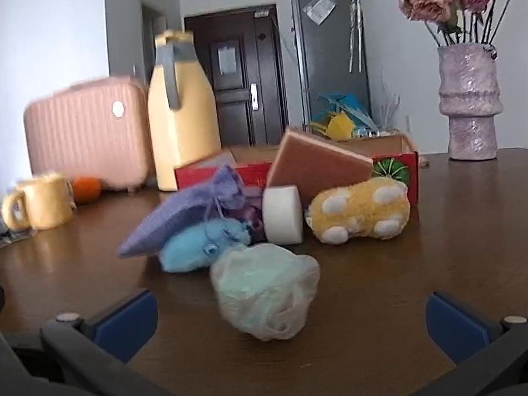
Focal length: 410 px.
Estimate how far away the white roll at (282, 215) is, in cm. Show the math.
Physical span ≈ 3.9 cm
Opposite edges: (262, 217), (302, 214)
Span in pixels = √((302 − 262)² + (217 − 214)²) = 40 px
Distance from the camera = focal length × physical span / span in pixels = 410 × 3.9 / 40 = 40.0 cm
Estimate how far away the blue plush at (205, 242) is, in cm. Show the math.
Physical span ≈ 8.7 cm
Opposite edges: (161, 265), (243, 224)
Span in pixels = √((243 − 161)² + (265 − 224)²) = 92 px
Distance from the camera = focal length × physical span / span in pixels = 410 × 8.7 / 92 = 38.8 cm
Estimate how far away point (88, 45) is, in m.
2.77
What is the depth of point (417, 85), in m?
1.93
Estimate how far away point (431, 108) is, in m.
1.74
